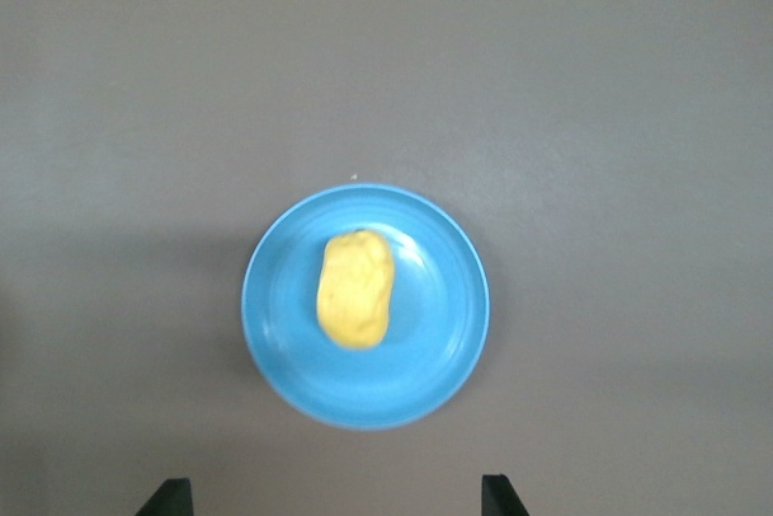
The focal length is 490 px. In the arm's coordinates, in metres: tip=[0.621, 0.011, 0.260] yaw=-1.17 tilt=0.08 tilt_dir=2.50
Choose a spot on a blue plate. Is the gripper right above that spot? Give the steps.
Blue plate: at (390, 384)
Spot straight below the gripper: (372, 340)
Error right in the image ≈ 0.014 m
Error up in the image ≈ -0.045 m
Image right, in the arm's axes = (cos(yaw), sin(yaw)) = (cos(-1.17), sin(-1.17)) = (0.390, -0.921)
Image up, in the arm's axes = (-sin(yaw), cos(yaw)) = (0.921, 0.390)
Move = error right · image right + error up · image up = 0.014 · (0.390, -0.921) + (-0.045) · (0.921, 0.390) = (-0.036, -0.030) m
New position = tip + move = (0.621, 0.011) + (-0.036, -0.030) = (0.585, -0.019) m
Distance to move = √((-0.036)² + (-0.030)²) = 0.047 m
Lined up (within 0.02 m)? 0.047 ≥ 0.02, so no
